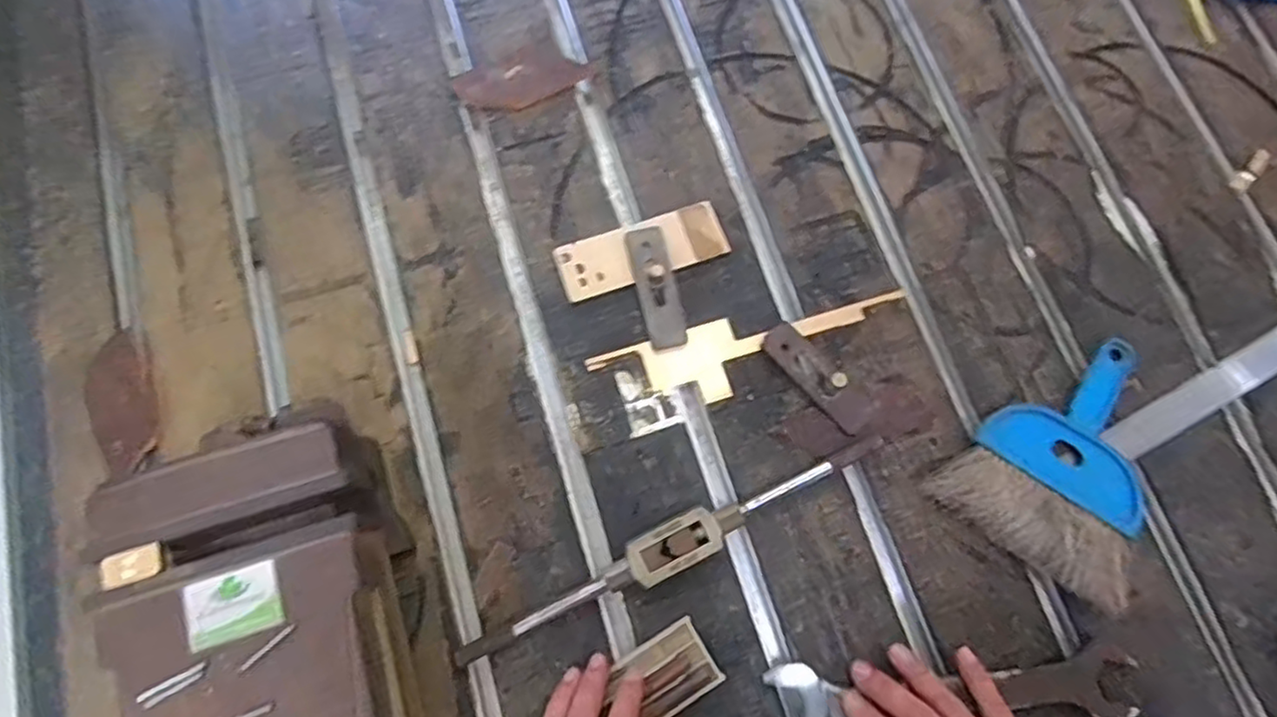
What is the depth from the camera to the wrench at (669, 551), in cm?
48.8
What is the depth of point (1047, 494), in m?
0.50
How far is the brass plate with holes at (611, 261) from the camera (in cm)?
54.6
